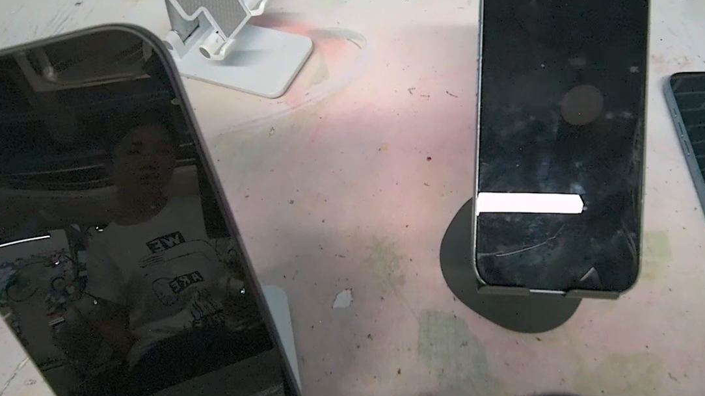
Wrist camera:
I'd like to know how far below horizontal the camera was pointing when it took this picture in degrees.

55 deg

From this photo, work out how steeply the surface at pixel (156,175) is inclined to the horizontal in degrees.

58 deg

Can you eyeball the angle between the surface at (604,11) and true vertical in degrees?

56 deg

